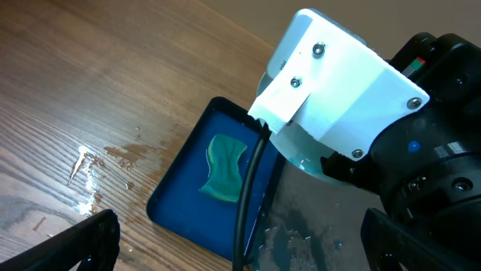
The gap from the gripper tips to the green sponge seen at (222, 185) is around 327 millimetres.
Measured sideways from the fingers, the position of the blue tray seen at (194, 214) is 77 millimetres left.
From the viewpoint of this photo, the blue tray seen at (194, 214) is 405 millimetres away.
